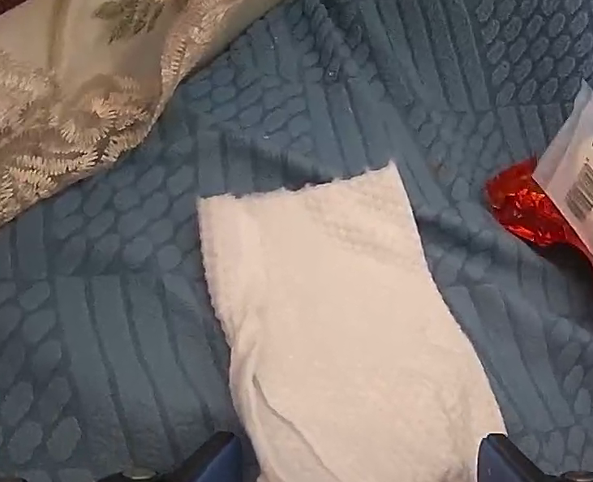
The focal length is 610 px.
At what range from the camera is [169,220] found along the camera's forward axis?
20.4 cm

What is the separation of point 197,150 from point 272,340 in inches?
3.13

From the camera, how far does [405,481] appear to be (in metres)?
0.165

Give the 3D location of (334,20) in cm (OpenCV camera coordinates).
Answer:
(1.8, -11.4, 30.0)

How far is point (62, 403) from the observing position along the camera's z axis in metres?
0.159

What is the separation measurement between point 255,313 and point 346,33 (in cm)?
17.0

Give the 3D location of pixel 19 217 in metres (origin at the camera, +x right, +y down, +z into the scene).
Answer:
(-0.092, -0.010, 0.188)

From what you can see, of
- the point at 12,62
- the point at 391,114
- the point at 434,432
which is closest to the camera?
the point at 12,62

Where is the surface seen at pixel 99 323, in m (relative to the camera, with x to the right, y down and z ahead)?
(-0.060, 0.024, 0.177)

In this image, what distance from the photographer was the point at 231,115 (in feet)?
0.801

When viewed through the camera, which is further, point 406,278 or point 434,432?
point 406,278

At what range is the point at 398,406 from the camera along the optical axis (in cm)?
18.7

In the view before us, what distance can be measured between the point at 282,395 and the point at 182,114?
117 millimetres

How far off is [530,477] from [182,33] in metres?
0.179

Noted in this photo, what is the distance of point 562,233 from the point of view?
0.243 meters

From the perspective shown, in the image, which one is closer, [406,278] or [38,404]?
[38,404]

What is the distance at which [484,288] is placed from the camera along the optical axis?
231mm

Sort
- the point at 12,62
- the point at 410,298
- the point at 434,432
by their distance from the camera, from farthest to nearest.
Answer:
the point at 410,298 → the point at 434,432 → the point at 12,62

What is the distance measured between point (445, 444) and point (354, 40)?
0.202 m

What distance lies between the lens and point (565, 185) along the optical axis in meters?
0.237

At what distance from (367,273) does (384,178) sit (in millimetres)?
39

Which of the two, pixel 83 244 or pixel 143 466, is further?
pixel 83 244

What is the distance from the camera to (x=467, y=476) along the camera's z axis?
175 millimetres
